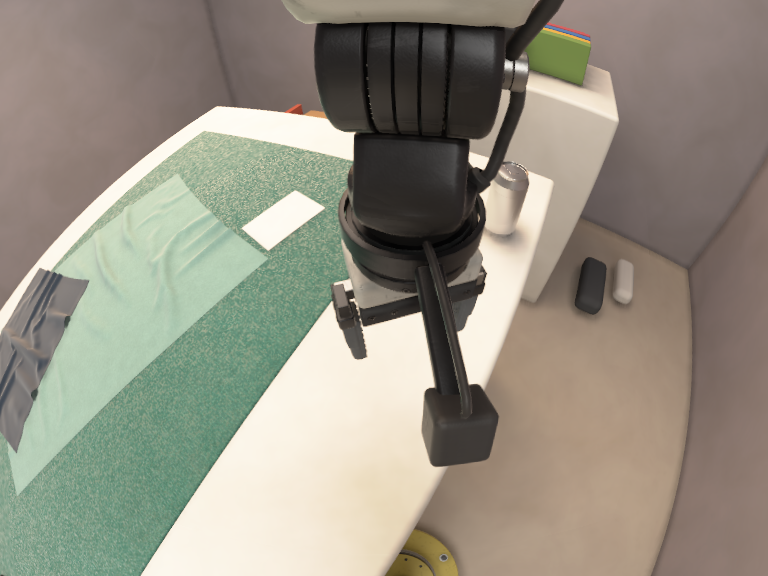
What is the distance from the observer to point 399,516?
0.31 m

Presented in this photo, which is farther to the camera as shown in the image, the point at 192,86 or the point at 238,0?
the point at 192,86

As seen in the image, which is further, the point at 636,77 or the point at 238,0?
the point at 238,0

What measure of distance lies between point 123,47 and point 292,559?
2.52 meters

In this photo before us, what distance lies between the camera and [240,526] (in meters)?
0.30

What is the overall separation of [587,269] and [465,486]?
103.1 cm

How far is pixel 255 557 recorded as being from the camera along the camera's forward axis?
0.28 meters

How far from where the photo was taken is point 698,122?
0.88 metres

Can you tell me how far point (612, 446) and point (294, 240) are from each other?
1.25 m

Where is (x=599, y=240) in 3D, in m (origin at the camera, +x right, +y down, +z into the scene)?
(1.135, -0.250, 1.525)

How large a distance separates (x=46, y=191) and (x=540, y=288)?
2679 mm

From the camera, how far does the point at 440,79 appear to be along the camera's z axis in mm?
80

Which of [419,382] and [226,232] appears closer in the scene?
[419,382]

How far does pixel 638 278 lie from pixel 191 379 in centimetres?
183.5

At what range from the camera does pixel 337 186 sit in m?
0.63

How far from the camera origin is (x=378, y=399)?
392mm

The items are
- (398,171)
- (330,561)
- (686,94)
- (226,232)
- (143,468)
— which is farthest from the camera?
(686,94)

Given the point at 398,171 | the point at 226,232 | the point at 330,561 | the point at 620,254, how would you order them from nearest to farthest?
the point at 398,171, the point at 330,561, the point at 226,232, the point at 620,254

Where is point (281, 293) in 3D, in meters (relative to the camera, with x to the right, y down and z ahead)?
(-0.151, 0.008, 0.485)

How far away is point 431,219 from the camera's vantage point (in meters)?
0.12

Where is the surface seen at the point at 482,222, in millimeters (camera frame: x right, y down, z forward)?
(44, -29, 145)

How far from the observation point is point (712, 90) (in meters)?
0.74

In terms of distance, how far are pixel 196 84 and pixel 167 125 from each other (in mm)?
375
